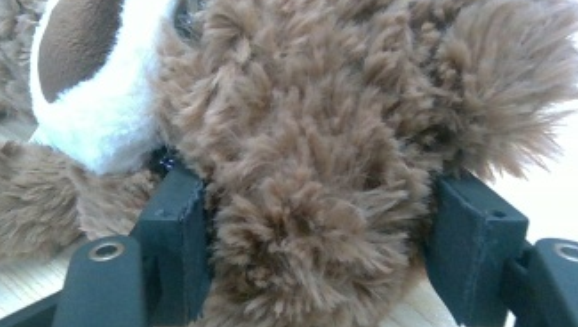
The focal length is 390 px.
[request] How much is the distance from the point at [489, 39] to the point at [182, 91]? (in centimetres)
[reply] About 6.5 centimetres apart.
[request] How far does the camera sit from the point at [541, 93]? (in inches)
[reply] 3.2 inches.
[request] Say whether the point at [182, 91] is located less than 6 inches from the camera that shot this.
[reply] yep
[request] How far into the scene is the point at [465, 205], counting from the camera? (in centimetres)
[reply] 7.8 centimetres.
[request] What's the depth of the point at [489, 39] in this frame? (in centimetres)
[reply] Around 7.9 centimetres.
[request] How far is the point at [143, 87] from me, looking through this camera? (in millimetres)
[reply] Around 86 millimetres.
